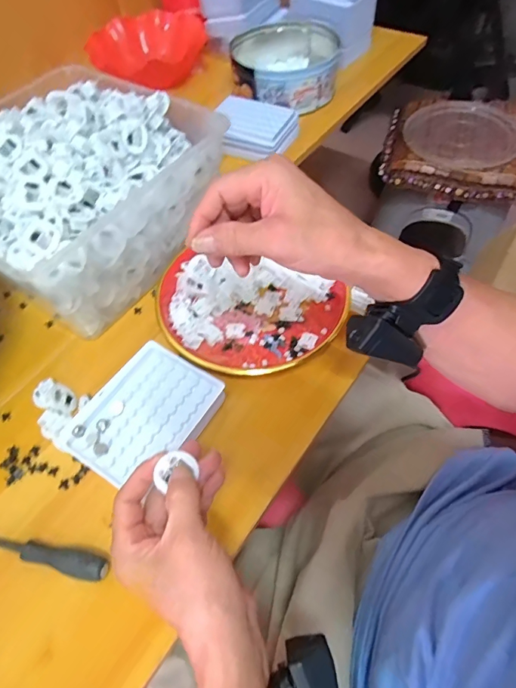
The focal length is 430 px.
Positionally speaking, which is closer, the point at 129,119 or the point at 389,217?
the point at 129,119

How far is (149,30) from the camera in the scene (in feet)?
2.68

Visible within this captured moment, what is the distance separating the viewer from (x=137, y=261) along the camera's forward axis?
0.49 m

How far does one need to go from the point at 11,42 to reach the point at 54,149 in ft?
1.65

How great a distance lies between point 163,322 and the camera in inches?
18.78

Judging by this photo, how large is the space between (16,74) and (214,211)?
743 millimetres

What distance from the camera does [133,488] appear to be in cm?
30.1

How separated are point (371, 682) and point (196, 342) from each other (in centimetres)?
34.3

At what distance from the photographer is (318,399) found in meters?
0.47

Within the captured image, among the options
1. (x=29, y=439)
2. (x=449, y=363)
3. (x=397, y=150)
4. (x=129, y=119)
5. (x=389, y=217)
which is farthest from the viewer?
(x=389, y=217)

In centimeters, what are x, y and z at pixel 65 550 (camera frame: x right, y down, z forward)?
(-16.5, 17.7, 35.1)

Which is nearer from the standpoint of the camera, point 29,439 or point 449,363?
point 449,363

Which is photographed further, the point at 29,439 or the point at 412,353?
the point at 29,439

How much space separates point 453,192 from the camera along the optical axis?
0.85m

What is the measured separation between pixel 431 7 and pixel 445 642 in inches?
61.89

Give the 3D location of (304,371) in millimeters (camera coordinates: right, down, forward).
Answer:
(51, 31, 472)

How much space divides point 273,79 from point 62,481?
25.63 inches

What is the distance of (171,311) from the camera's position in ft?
1.64

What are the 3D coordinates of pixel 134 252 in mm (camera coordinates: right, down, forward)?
(-139, -102, 477)

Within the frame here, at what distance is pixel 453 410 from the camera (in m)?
0.49

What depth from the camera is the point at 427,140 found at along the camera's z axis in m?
0.89

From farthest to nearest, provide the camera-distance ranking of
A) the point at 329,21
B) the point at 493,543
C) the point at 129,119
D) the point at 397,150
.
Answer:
the point at 397,150
the point at 329,21
the point at 129,119
the point at 493,543

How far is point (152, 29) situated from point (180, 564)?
3.048 ft
